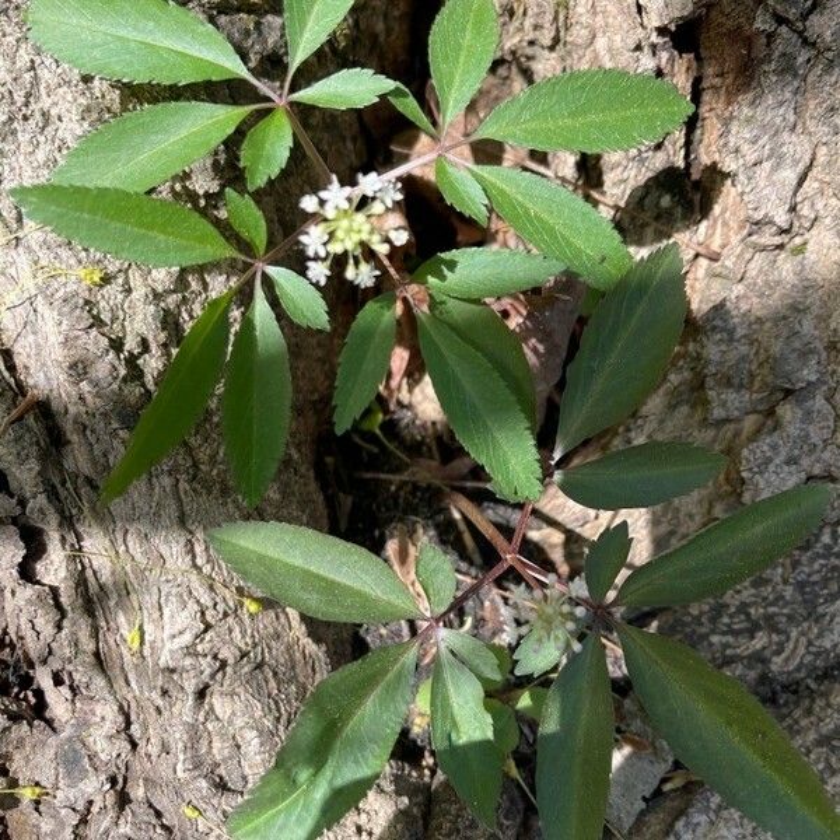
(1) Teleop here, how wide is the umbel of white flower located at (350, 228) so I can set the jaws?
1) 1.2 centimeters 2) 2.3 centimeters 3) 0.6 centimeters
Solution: 2) 2.3 centimeters
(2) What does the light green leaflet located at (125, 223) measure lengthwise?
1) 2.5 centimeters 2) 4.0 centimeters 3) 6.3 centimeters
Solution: 2) 4.0 centimeters
